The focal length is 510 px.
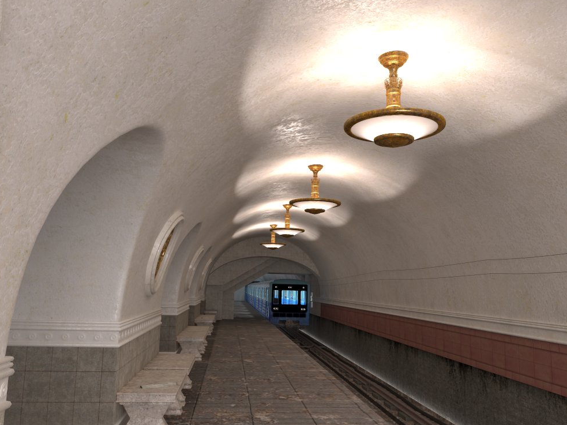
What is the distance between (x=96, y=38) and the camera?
7.81 feet

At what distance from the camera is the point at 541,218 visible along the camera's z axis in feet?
22.3

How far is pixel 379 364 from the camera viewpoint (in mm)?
15303

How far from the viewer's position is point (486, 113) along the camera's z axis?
6.05 meters

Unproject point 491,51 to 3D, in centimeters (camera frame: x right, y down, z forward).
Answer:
(199, -154, 492)

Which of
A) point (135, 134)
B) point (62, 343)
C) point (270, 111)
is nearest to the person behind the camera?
point (135, 134)

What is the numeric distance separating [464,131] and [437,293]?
515 cm

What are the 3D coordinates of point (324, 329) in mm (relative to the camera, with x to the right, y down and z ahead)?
(1940, 5550, 24235)

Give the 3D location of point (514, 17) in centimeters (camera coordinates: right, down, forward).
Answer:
(196, -165, 435)

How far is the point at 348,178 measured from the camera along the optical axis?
10672 millimetres

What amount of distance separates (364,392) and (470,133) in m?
8.98

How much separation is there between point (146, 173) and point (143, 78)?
181 centimetres

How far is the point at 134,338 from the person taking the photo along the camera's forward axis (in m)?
6.08

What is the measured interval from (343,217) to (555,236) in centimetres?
778

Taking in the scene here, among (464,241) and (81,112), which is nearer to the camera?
(81,112)

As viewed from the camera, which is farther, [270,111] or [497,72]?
[270,111]

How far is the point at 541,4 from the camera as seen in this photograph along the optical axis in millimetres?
4116

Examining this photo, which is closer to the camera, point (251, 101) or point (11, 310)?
point (11, 310)

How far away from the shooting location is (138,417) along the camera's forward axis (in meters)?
5.30

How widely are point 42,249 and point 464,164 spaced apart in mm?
5670

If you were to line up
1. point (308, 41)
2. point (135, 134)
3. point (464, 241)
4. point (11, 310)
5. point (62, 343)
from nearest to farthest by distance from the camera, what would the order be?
point (11, 310) < point (135, 134) < point (308, 41) < point (62, 343) < point (464, 241)

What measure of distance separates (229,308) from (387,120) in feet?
72.8

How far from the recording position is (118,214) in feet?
16.9
